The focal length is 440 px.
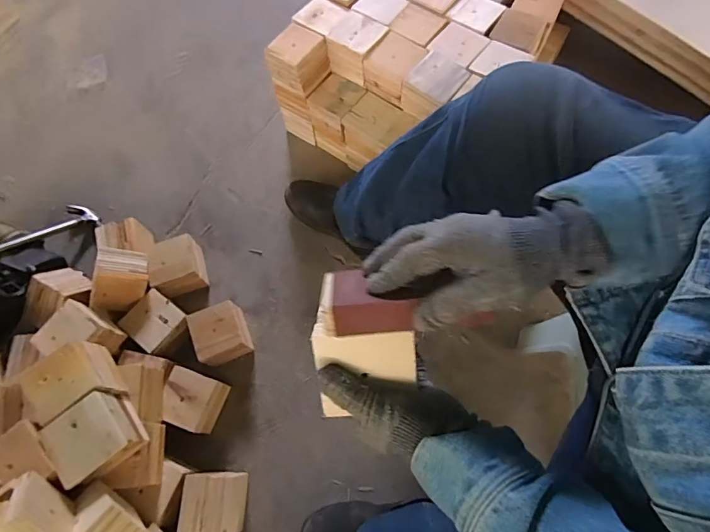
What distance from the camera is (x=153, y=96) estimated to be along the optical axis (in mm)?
1209

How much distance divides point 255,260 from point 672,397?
33.41 inches

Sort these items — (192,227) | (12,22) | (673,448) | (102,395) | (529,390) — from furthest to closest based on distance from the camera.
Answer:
(12,22) → (192,227) → (529,390) → (102,395) → (673,448)

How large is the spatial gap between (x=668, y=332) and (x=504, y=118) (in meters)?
0.333

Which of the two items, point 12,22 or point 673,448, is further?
point 12,22

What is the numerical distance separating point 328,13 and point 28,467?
3.096 ft

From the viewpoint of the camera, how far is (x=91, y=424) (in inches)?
25.22

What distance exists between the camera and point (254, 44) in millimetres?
1225

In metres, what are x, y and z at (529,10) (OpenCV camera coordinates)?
(0.355, -0.521, 0.900)

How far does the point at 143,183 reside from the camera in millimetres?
1083

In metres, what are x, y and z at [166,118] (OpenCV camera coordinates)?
(-0.489, -0.383, 1.162)

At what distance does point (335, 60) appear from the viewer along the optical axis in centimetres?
92.2

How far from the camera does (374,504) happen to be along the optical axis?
2.583 feet

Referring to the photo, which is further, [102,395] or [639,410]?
[102,395]

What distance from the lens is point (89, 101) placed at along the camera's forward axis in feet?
3.927

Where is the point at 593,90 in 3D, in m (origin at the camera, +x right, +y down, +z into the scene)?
(0.273, -0.201, 0.504)

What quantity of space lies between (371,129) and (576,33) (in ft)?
1.896

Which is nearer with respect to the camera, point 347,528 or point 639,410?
point 639,410

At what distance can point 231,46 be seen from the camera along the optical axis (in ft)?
4.038

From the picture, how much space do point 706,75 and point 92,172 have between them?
4.531ft

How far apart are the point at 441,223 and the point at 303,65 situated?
2.061 feet

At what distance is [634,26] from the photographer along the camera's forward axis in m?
0.955

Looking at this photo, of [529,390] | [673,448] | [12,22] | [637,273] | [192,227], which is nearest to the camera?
[673,448]
